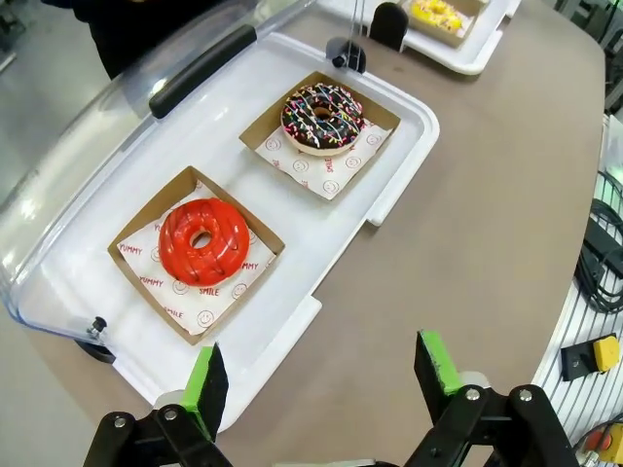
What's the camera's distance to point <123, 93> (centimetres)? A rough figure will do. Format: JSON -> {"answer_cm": 21}
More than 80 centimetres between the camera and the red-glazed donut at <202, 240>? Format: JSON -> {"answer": false}
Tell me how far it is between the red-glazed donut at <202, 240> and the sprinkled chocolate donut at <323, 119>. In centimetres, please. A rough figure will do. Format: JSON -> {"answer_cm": 19}
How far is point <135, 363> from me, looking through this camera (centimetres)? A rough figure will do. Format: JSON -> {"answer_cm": 30}
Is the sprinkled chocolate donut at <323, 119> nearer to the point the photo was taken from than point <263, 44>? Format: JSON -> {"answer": true}
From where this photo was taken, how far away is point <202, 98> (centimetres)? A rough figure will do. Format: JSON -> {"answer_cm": 43}
